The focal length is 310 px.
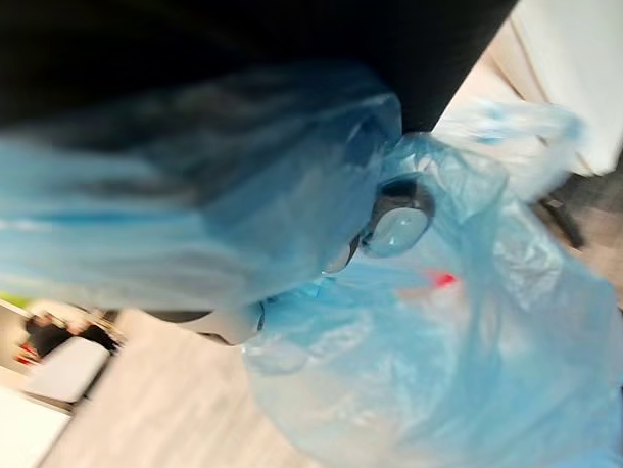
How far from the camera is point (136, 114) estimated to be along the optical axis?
0.160ft

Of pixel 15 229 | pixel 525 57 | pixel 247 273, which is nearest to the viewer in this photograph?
pixel 15 229

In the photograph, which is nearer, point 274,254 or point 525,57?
point 274,254

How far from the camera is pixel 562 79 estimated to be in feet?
1.30

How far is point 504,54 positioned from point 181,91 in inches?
18.53

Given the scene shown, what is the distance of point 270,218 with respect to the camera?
76 mm

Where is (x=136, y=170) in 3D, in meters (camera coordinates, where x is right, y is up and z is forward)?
(-0.029, 0.011, 0.051)

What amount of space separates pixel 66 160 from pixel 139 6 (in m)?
0.03

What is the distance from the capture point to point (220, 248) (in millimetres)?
72

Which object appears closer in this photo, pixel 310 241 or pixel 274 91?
pixel 274 91

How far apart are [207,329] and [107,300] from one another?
0.05m

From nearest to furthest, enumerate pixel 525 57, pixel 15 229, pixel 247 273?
pixel 15 229 → pixel 247 273 → pixel 525 57

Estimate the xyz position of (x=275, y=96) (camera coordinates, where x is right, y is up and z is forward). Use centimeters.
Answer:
(-0.8, 2.8, 6.4)

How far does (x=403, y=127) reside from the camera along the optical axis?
85 millimetres

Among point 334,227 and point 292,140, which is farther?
point 334,227

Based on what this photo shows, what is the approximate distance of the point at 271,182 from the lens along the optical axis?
7.0 cm

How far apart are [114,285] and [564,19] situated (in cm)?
55.1

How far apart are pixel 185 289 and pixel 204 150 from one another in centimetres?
3.5

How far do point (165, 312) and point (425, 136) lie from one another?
0.10m

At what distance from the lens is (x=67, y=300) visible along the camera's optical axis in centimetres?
7.0

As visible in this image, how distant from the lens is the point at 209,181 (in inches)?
2.46

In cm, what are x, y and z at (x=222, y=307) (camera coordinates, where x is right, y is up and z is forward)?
(-2.5, -2.1, 8.6)

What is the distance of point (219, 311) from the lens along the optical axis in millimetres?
100
